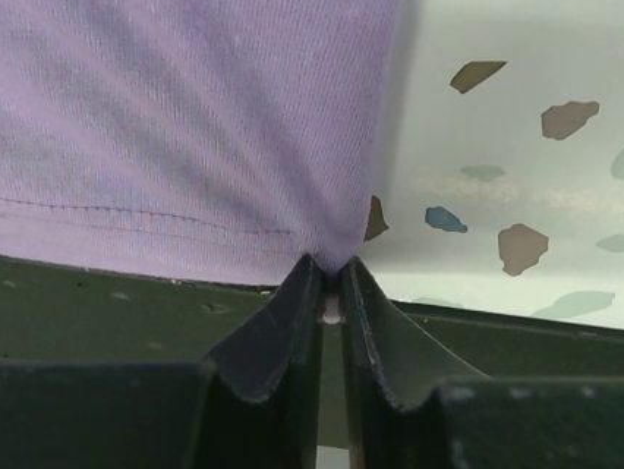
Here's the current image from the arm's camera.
Prompt: So how far away from us is the point at 450,302 in this picture?
Options: 26.5 centimetres | 16.1 centimetres
Response: 16.1 centimetres

Prompt: From this vantage point, how far off is the point at 350,38?
Options: 9.7 centimetres | 21.2 centimetres
Response: 9.7 centimetres

Prompt: The point at 276,47 is how far from the camera?
Options: 21.7 centimetres | 4.7 centimetres | 10.1 centimetres | 46.7 centimetres
Response: 10.1 centimetres

Prompt: closer to camera: the point at 160,317 or the point at 558,167?
Options: the point at 558,167 | the point at 160,317
Response: the point at 558,167

Prompt: In this picture, how far from the camera is the point at 475,126?
Options: 11.0 centimetres | 4.6 centimetres | 7.1 centimetres
Response: 11.0 centimetres

